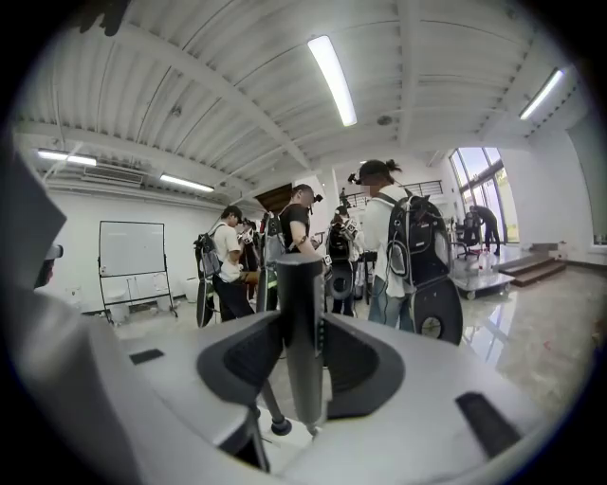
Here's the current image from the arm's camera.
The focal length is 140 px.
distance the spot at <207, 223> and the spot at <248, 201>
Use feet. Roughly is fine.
around 5 feet
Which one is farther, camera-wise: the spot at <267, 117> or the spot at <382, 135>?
the spot at <382, 135>
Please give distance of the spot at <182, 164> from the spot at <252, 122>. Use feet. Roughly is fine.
around 5 feet
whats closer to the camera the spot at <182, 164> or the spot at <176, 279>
the spot at <182, 164>
